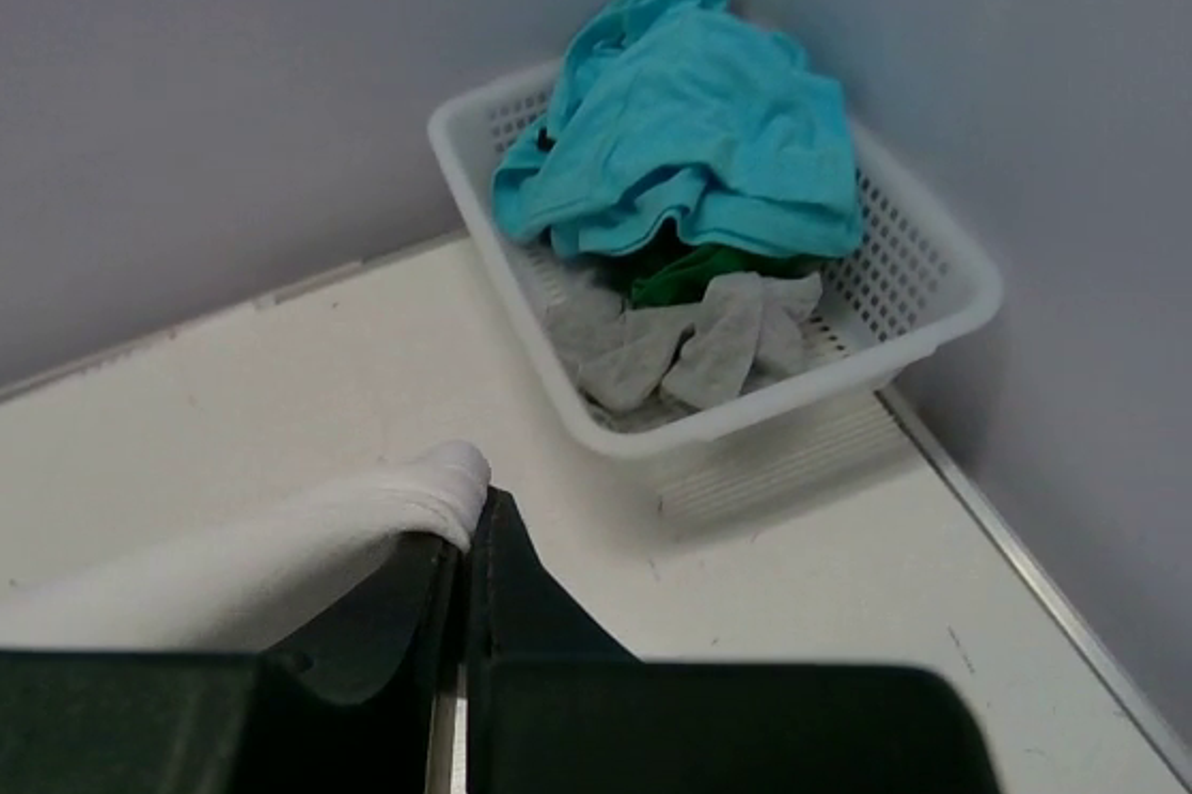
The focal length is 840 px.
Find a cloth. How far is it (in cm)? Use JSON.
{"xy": [691, 118], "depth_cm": 54.4}
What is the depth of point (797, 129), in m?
0.537
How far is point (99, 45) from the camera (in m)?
0.521
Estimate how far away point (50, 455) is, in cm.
62.8
